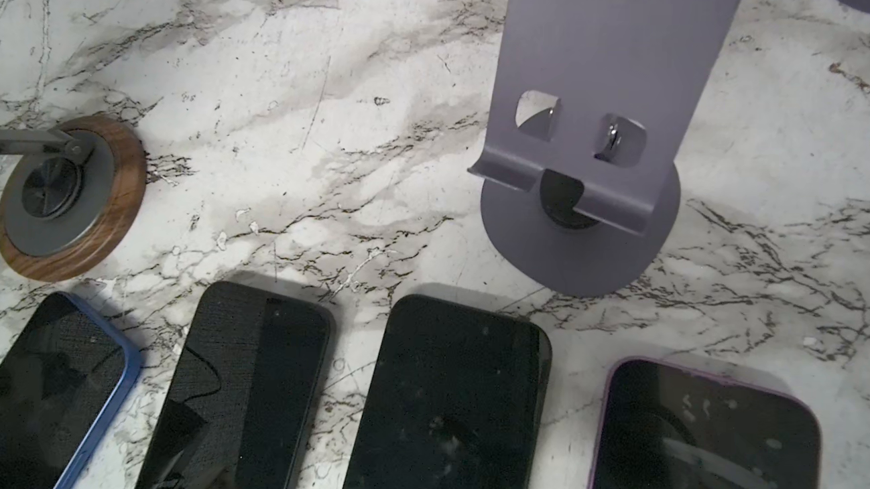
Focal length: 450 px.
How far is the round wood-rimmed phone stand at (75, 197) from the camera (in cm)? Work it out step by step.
Actual span ≈ 9.6 cm
Edges: (5, 259), (139, 141)
Span in pixels = sqrt((139 - 5)^2 + (259 - 141)^2) = 179 px
Depth = focal length * actual span / span in pixels = 450 * 9.6 / 179 = 24.1 cm
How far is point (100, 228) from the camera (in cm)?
24.6
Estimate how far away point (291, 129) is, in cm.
24.9
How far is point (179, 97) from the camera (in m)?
0.271
